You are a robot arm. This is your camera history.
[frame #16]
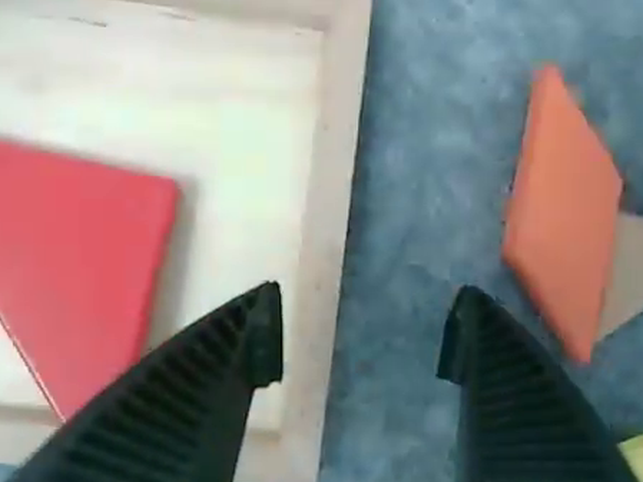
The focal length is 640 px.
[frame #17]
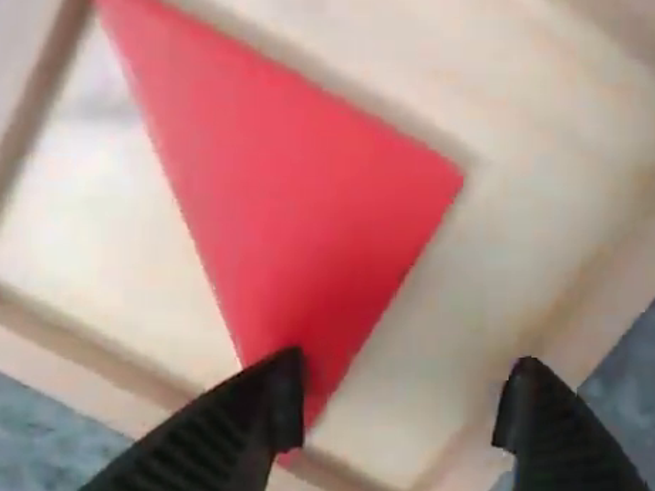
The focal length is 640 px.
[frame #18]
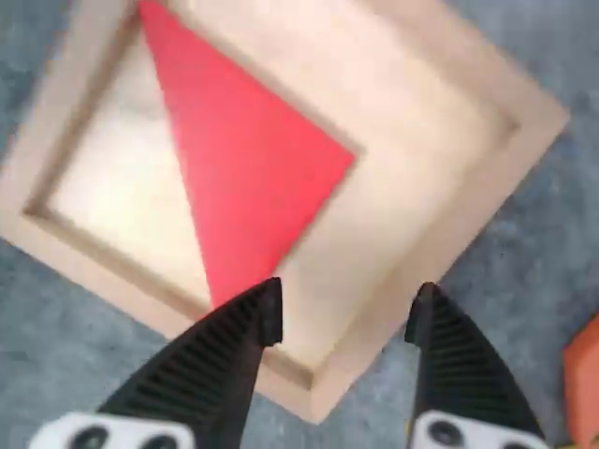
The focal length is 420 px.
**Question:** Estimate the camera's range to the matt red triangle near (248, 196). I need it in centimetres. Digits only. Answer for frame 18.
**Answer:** 12.4

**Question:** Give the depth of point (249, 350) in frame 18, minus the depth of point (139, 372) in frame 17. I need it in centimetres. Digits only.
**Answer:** -3.0

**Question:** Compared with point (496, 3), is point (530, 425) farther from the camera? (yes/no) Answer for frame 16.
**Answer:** no

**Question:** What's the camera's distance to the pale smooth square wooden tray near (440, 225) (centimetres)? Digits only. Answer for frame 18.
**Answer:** 12.4

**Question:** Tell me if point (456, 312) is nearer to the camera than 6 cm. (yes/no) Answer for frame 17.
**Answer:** no

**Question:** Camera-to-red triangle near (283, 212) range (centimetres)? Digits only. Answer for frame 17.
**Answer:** 11.8

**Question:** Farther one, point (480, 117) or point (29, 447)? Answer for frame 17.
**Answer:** point (29, 447)

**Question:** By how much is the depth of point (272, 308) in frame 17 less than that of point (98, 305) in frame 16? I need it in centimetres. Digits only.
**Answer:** 2.8

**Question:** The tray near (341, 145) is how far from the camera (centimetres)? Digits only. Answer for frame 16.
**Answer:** 15.7

